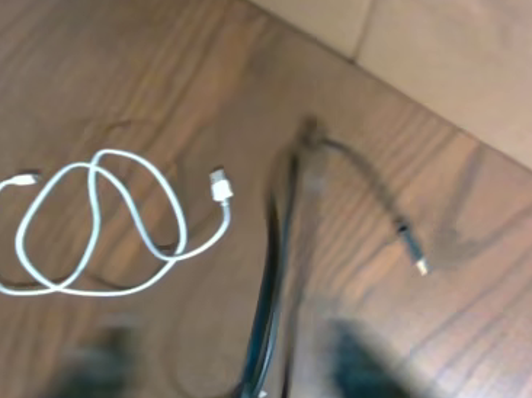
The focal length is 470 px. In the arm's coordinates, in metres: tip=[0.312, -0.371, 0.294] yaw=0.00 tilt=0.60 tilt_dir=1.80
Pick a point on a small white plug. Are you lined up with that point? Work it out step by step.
Small white plug: at (221, 192)
Where the gripper would land if lowered straight down: (277, 295)
Offset right in the picture ≈ -0.047 m
Offset up in the picture ≈ 0.087 m
Picture right, in the arm's axes = (cos(yaw), sin(yaw)) = (cos(0.00), sin(0.00)) = (1.000, 0.000)
Picture up, in the arm's axes = (-sin(yaw), cos(yaw)) = (0.000, 1.000)
Move = offset right · picture right + offset up · picture up = -0.047 · (1.000, 0.000) + 0.087 · (0.000, 1.000) = (-0.047, 0.087) m
Target = tip + move = (0.312, -0.371) + (-0.047, 0.087) = (0.265, -0.284) m
Distance to move = √((-0.047)² + 0.087²) = 0.099 m
Lined up (within 0.02 m)? 0.099 ≥ 0.02, so no
